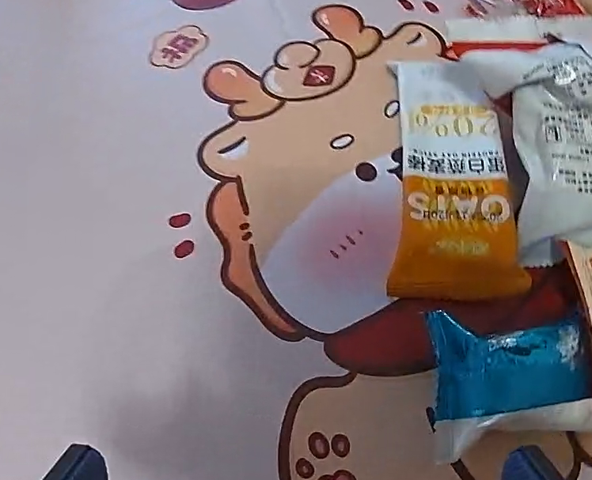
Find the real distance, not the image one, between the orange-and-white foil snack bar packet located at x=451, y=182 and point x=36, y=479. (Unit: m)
It comes to 0.204 m.
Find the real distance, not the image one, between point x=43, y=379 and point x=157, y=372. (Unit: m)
It comes to 0.054 m.
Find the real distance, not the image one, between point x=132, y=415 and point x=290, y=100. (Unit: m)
It comes to 0.161 m.
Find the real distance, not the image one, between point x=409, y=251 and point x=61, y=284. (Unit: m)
It comes to 0.148 m.
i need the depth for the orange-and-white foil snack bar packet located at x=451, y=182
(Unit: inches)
Maybe 7.1 in.
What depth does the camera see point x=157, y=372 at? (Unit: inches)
About 6.9 in.
